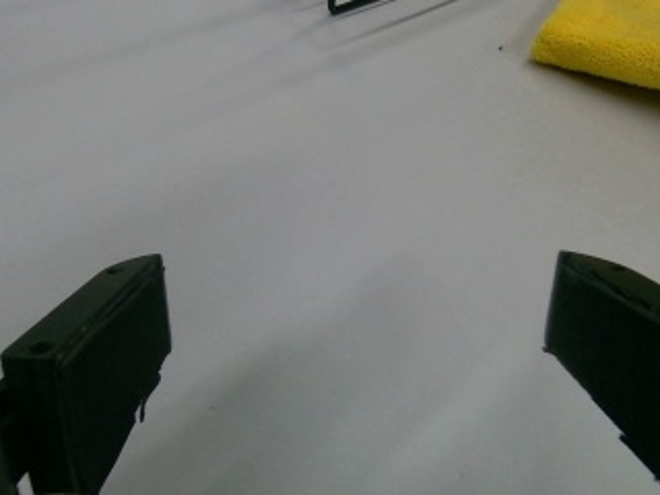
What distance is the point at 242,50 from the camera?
0.229 m

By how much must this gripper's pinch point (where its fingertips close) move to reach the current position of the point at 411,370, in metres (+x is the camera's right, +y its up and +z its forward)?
(0.021, -0.031, 0.029)

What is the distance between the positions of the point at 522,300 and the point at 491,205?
4.5 cm

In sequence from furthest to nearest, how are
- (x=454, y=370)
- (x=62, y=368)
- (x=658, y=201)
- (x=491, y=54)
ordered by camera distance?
(x=491, y=54) > (x=658, y=201) > (x=454, y=370) > (x=62, y=368)

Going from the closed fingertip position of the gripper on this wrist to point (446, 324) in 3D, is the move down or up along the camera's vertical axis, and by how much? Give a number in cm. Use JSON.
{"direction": "down", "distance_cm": 1.9}

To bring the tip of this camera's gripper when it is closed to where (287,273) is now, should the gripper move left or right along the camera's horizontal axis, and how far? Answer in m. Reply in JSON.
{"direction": "left", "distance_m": 0.020}

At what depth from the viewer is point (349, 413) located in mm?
133

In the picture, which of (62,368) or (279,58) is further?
(279,58)

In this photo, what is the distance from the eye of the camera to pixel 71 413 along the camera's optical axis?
0.061m

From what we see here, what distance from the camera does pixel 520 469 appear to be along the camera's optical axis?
0.427 feet

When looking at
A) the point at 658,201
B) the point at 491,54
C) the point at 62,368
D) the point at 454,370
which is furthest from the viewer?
the point at 491,54

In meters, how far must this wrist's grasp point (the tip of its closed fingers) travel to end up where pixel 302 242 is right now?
0.055

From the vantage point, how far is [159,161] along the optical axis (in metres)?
0.178

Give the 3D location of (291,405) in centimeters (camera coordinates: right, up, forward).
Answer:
(-1.1, -4.7, 13.2)

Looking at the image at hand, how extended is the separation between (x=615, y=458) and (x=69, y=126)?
23.1 centimetres

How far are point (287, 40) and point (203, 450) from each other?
205mm

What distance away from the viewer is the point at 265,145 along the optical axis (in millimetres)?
192

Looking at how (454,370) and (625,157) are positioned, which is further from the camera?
(625,157)

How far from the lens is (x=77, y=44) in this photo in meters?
0.215

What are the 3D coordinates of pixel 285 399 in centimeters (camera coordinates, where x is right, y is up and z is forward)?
(-1.3, -4.5, 13.2)

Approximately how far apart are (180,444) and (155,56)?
183mm

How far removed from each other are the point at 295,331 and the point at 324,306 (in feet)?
0.044

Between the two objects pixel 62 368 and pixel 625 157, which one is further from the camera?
pixel 625 157

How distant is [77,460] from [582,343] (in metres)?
0.089

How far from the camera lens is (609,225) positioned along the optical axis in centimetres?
19.1

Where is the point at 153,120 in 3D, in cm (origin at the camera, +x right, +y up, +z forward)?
(-7.7, 5.5, 19.2)

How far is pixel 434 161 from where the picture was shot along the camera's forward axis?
0.199 m
